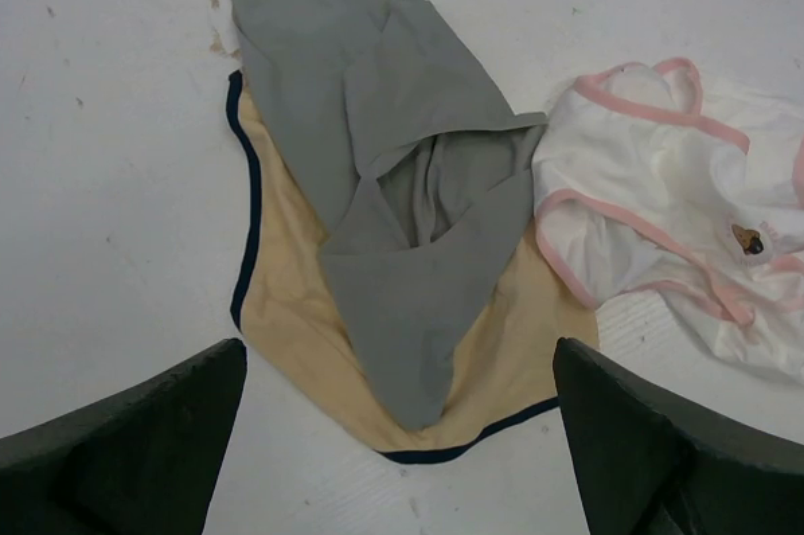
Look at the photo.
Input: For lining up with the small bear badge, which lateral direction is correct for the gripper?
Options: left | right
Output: right
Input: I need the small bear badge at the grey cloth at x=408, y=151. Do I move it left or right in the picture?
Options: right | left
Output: left
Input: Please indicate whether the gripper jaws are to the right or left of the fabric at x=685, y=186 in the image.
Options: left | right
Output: left
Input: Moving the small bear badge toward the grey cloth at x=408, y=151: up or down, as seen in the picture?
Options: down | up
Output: up
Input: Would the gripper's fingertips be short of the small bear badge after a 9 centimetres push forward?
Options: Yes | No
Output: Yes
